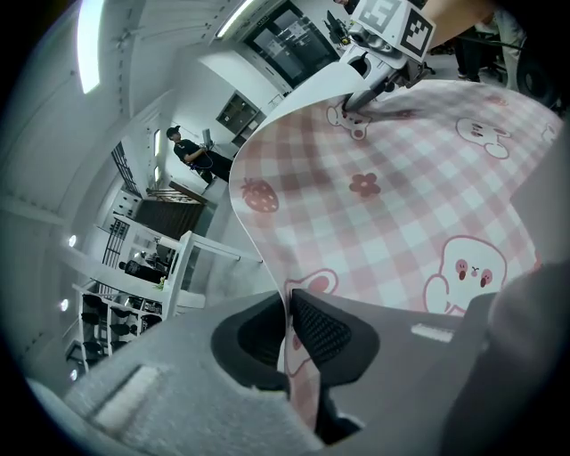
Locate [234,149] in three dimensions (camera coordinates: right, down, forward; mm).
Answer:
(-1409, -2025, 3190)

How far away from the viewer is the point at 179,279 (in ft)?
2.445

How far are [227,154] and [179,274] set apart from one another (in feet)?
11.987

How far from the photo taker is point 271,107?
97.89 inches

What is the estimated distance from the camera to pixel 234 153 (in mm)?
3330

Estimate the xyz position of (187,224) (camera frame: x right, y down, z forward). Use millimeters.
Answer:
(-3337, 7, 3894)

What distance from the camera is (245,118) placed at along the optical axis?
2.379 m

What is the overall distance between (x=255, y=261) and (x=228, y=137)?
3.148 m

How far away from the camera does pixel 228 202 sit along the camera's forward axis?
280.9cm

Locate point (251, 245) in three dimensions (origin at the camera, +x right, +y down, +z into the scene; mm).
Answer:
(-475, 275, 1738)

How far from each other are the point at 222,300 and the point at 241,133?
3.362 metres

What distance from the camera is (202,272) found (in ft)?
7.595

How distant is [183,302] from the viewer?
1.800 meters

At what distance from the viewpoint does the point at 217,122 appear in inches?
98.84

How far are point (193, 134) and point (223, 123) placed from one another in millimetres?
1177

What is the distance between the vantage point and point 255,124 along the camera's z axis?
223.6 centimetres
